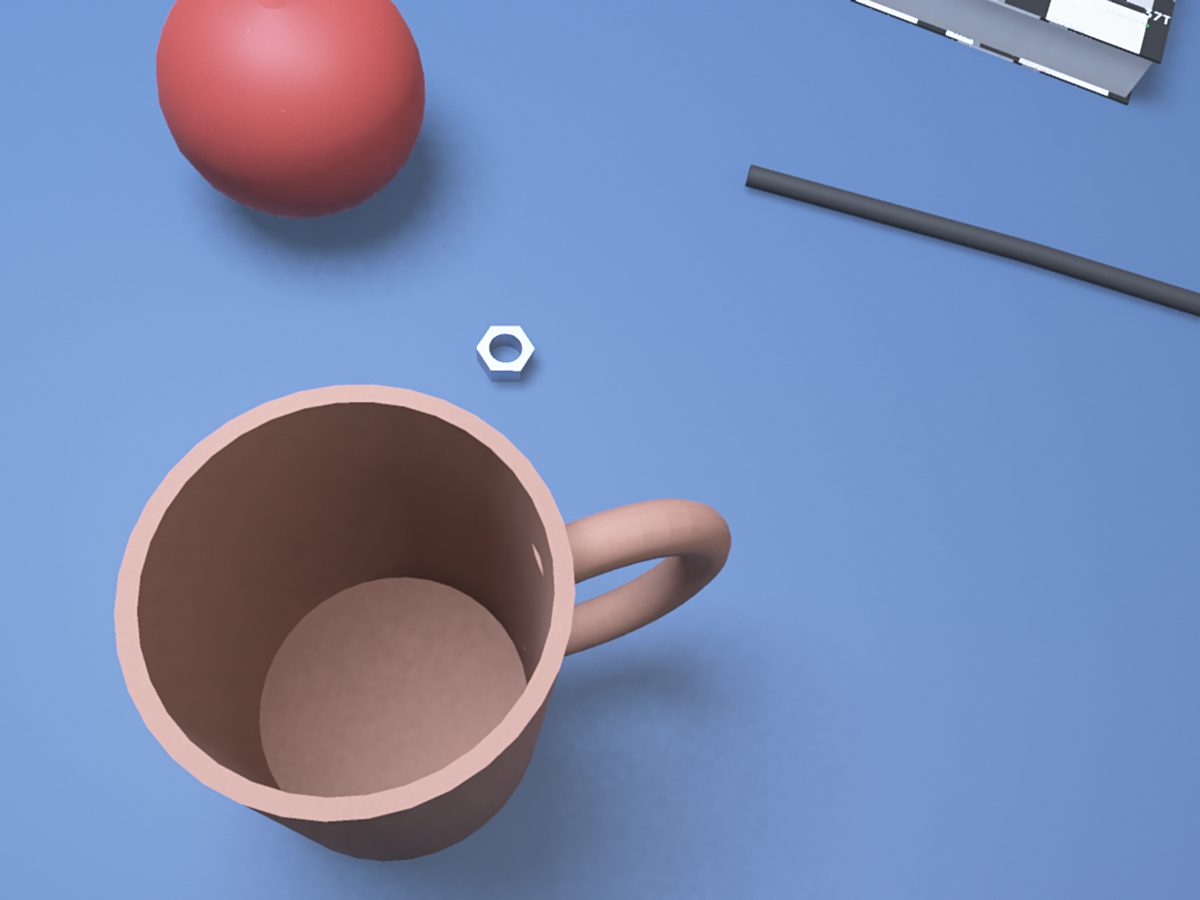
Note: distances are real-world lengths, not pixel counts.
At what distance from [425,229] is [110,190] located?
85 millimetres

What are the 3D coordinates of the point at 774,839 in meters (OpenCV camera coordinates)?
(0.039, 0.087, 0.240)

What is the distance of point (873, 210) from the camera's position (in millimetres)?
308

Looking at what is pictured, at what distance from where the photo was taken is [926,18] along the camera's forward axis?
0.345m

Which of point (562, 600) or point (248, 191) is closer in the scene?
point (562, 600)

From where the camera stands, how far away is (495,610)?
244 millimetres

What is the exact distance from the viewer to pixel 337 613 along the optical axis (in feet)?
0.808

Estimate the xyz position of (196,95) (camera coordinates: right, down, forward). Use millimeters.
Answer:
(-93, -81, 246)

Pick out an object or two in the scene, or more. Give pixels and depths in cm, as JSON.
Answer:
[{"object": "nut", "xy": [509, 340], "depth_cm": 28.1}]

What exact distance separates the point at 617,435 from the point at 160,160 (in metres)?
0.149

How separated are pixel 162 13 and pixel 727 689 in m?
0.253

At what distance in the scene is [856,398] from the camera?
0.288 meters

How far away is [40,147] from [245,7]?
0.090 metres

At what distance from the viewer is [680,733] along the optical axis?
0.247m

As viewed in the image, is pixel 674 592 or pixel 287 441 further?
pixel 674 592

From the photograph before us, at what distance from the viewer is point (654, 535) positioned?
177mm

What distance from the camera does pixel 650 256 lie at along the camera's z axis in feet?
0.984

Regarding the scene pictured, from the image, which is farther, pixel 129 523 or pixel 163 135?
pixel 163 135
